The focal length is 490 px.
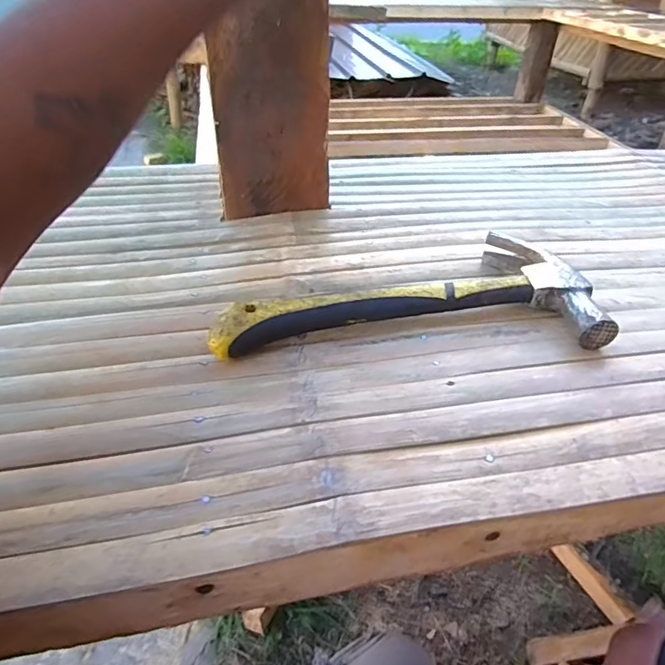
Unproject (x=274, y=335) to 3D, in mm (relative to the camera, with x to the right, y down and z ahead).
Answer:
(-37, 2, 314)

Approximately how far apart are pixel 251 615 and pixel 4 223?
0.92 m

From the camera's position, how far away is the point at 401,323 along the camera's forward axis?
33.5cm

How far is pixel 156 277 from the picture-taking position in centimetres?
38.8

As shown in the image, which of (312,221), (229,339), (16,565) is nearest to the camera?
(16,565)

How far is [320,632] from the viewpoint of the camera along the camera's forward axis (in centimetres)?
95.3

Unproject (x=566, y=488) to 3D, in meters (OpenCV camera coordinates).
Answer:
(0.111, 0.074, 0.233)

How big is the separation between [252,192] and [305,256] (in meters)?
0.09

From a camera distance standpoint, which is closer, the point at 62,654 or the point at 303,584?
the point at 303,584

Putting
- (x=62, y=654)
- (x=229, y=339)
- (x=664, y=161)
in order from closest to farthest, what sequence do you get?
(x=229, y=339)
(x=664, y=161)
(x=62, y=654)

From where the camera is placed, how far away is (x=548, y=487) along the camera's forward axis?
0.23 m

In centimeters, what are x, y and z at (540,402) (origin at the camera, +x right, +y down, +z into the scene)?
(11.7, 3.9, 27.5)

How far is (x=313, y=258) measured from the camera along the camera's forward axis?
1.328 feet

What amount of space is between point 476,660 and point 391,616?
175 mm

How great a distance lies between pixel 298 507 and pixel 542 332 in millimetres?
203

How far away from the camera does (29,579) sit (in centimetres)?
19.9

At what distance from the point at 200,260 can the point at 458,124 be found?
2.58m

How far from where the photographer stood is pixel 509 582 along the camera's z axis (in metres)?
1.04

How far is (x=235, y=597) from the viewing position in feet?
0.74

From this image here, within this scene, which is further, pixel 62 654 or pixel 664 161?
pixel 62 654

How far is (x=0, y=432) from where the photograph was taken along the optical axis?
10.38 inches

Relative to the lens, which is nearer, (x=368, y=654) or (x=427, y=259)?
(x=427, y=259)

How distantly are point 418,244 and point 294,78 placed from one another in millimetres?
168
